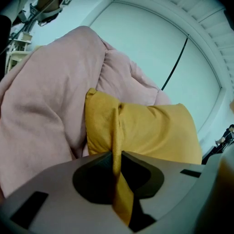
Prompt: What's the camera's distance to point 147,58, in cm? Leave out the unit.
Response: 87.1

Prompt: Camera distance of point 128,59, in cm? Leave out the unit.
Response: 22.1

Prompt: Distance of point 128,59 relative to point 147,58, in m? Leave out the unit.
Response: 1.081

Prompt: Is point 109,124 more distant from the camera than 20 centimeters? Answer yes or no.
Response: no

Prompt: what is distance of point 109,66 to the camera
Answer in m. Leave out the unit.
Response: 0.202

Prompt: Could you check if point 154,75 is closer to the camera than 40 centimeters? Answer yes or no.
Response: no

